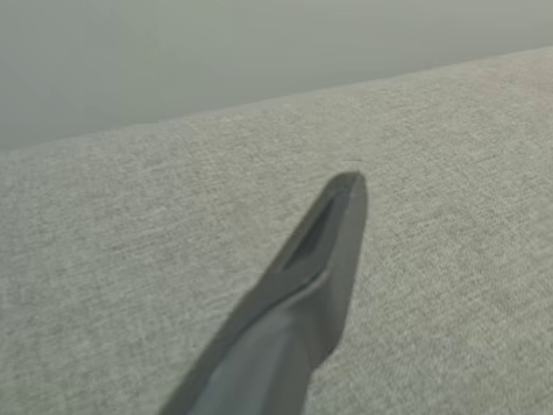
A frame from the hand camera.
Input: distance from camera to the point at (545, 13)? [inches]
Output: 21.1
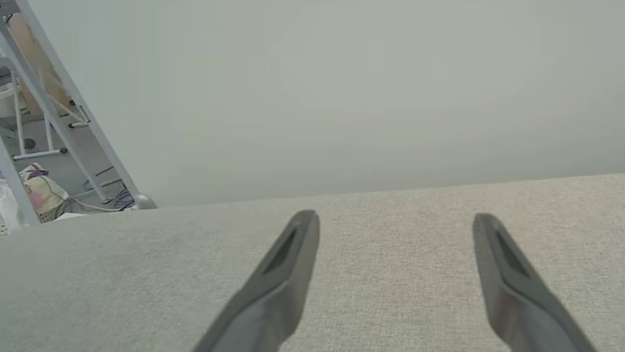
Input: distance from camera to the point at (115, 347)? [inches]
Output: 13.7
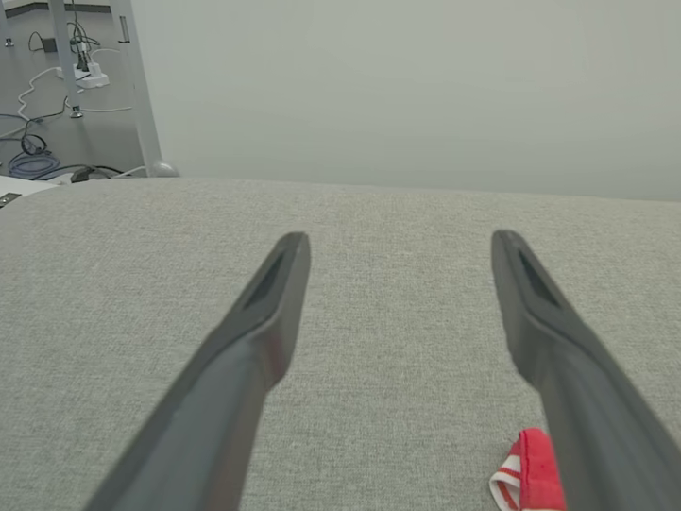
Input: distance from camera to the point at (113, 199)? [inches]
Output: 17.0
